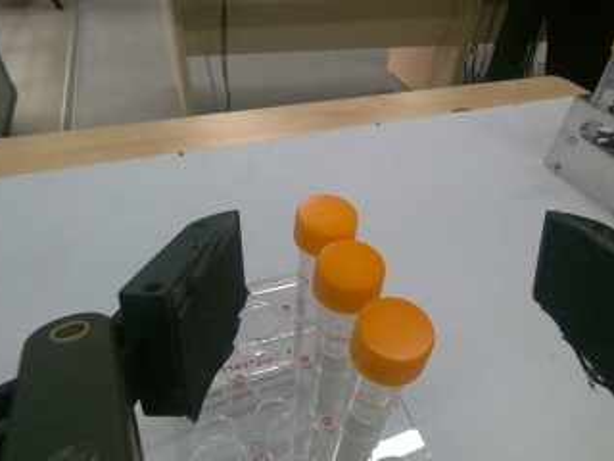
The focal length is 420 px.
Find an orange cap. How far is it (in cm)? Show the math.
Location: (394, 333)
Edges: (392, 298), (392, 385)
Span in pixels = 385 - 298 = 87 px
Real span ~ 2.2 cm
Depth = focal length * real span / span in pixels = 420 * 2.2 / 87 = 10.6 cm
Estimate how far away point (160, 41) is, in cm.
237.2
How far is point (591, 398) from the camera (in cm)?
23.1
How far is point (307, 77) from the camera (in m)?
2.19
